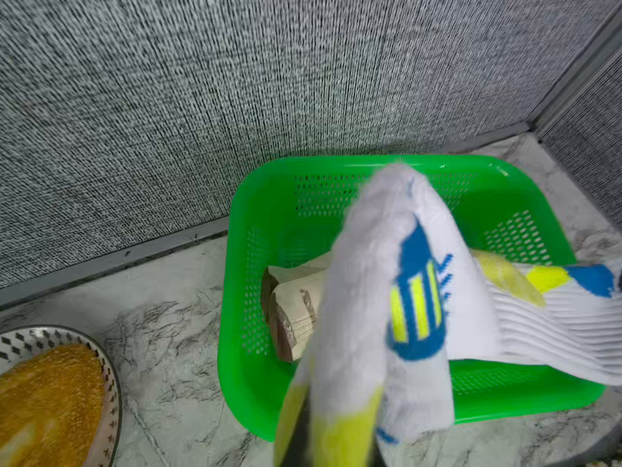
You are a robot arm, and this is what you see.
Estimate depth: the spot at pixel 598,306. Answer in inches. 6.4 inches, roughly.
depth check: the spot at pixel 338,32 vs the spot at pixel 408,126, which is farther The spot at pixel 408,126 is deeper.
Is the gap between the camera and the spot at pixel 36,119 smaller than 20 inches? yes
